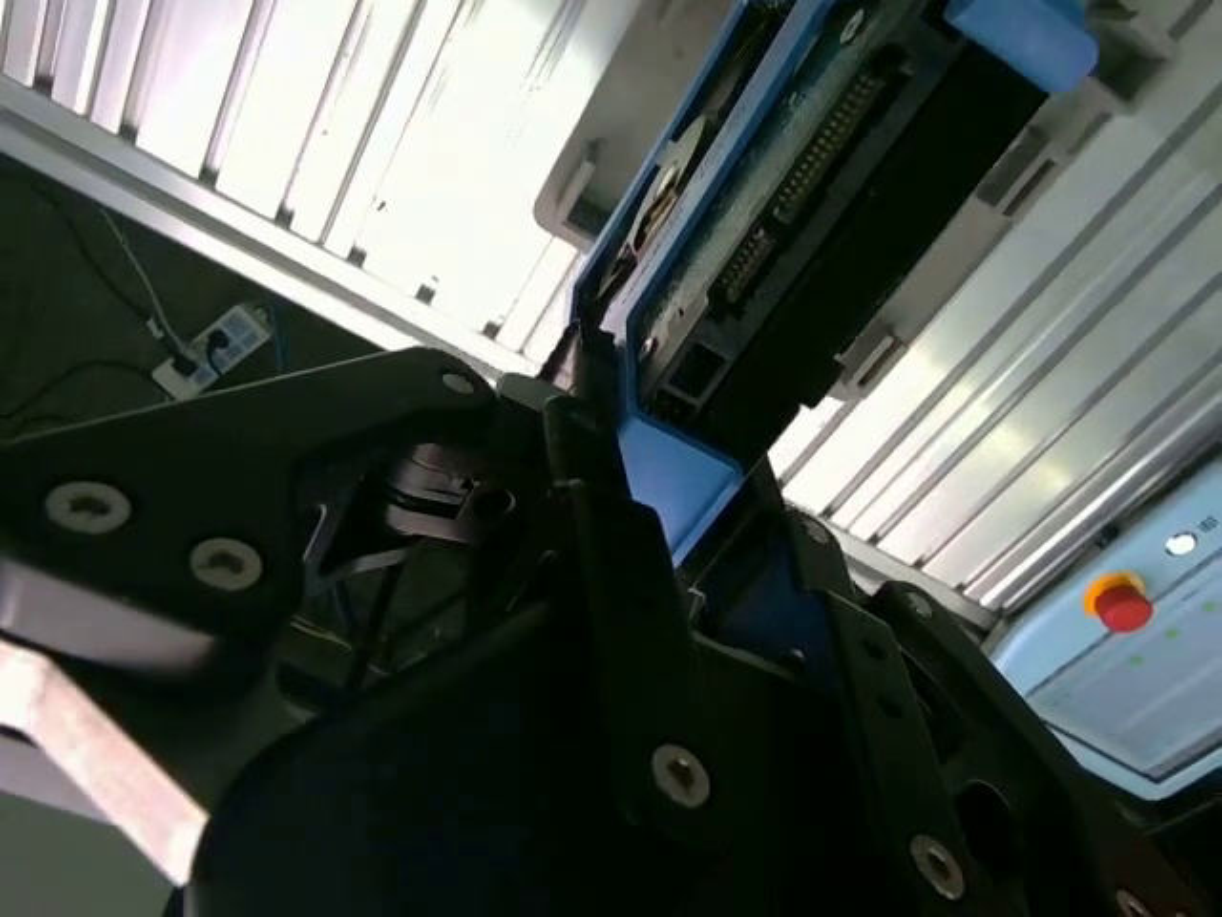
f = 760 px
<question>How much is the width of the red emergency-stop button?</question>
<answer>1.3 inches wide.</answer>
